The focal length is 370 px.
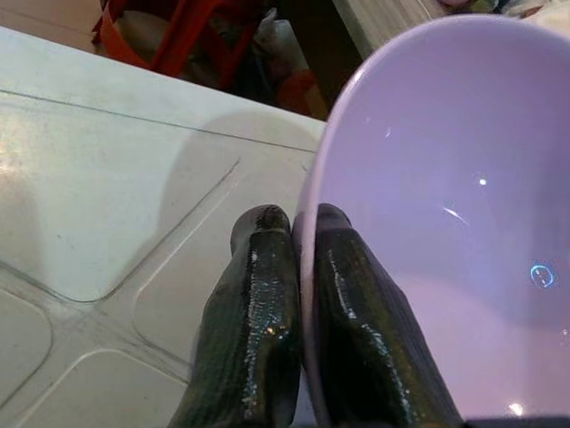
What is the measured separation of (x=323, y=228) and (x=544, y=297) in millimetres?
124

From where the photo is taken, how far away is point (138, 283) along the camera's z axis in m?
0.100

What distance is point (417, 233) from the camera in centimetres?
13.9

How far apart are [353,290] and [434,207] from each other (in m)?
0.091

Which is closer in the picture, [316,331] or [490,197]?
[316,331]

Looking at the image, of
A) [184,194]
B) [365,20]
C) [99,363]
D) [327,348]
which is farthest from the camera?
[365,20]

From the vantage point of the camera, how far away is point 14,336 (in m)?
0.079

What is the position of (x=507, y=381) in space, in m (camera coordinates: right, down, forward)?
(0.085, 0.064, 0.140)

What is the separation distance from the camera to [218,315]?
60 mm

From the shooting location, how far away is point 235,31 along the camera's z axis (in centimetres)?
88.9

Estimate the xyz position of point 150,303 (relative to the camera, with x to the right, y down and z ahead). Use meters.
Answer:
(-0.036, 0.024, 0.097)

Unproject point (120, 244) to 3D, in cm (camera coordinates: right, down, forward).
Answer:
(-4.6, 0.8, 10.2)

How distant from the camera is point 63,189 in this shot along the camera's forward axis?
0.333 ft

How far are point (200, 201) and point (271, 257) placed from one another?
6.5 cm

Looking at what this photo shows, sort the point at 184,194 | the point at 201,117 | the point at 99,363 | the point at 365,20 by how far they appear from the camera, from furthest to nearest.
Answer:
the point at 365,20 > the point at 201,117 > the point at 184,194 > the point at 99,363

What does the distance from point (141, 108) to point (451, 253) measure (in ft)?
0.425

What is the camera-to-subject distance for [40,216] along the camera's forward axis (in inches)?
3.71

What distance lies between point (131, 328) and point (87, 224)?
0.103 ft

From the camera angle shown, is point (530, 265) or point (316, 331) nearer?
point (316, 331)

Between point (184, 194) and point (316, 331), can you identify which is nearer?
point (316, 331)

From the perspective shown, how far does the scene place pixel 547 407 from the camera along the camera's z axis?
0.135m

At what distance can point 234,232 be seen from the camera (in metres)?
0.080
